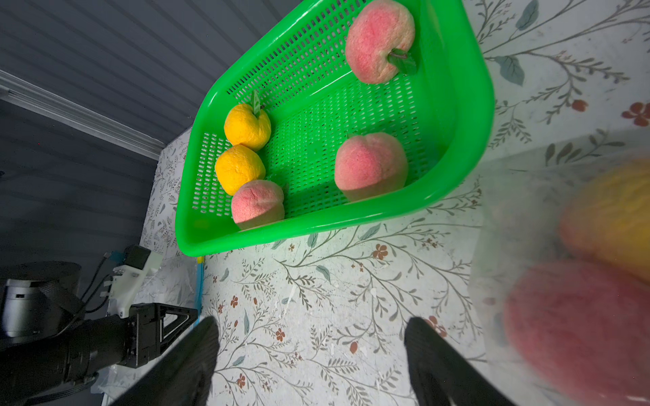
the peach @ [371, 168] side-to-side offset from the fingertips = Right 5 centimetres
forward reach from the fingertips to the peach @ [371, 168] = 12 centimetres
